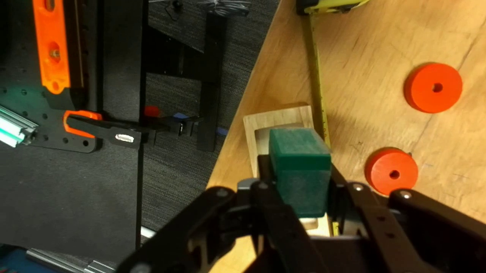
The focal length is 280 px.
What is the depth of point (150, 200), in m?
1.251
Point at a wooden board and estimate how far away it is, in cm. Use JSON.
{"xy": [395, 34], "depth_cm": 21.1}
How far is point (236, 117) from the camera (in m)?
0.237
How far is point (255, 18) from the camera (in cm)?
110.1
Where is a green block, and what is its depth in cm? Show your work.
Pixel: (299, 152)
Edges: (274, 172), (330, 172)
Apparent size = 330 − 274 = 56 px
Real size ≈ 2.8 cm
Depth = focal length × real size / apparent size = 280 × 2.8 / 56 = 14.0 cm
